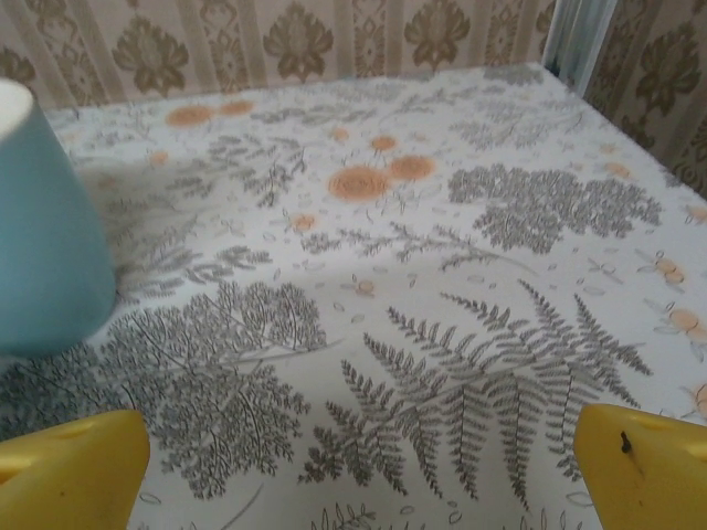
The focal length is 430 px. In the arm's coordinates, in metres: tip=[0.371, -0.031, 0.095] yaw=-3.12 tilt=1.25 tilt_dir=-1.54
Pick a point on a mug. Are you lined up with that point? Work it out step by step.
Mug: at (57, 278)
Where the gripper would land, going straight down: below the image
Offset right in the image ~ -0.127 m
Offset up in the image ~ 0.084 m
Image right, in the arm's axes = (cos(yaw), sin(yaw)) = (cos(-3.12), sin(-3.12)) = (-1.000, -0.022)
Image up, in the arm's axes = (-sin(yaw), cos(yaw)) = (0.022, -1.000)
Move = offset right * image right + offset up * image up = -0.127 * (-1.000, -0.022) + 0.084 * (0.022, -1.000) = (0.129, -0.081) m
Goal = tip + move = (0.371, -0.031) + (0.129, -0.081) = (0.500, -0.112) m
Length of the move = sqrt(0.129**2 + (-0.081)**2) = 0.152 m
Lined up (within 0.02 m)? 0.152 >= 0.02, so no
